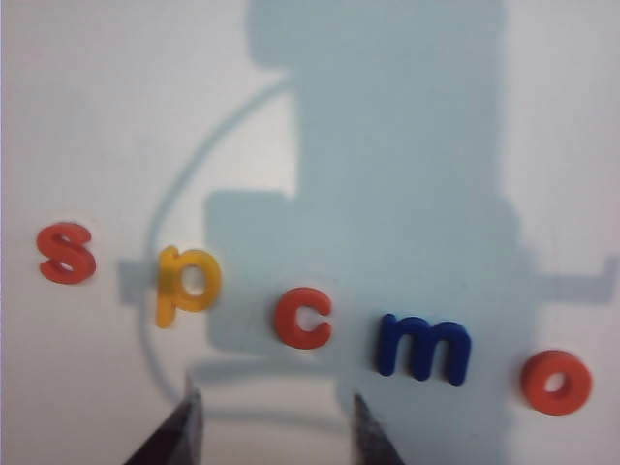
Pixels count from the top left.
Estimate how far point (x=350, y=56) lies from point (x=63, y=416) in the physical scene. Roughly 7 inches.
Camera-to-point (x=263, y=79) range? 6 inches, roughly.
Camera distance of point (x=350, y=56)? Around 6 inches.
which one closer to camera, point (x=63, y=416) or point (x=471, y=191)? It looks like point (x=471, y=191) is nearer.
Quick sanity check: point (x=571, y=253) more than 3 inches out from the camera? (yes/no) yes
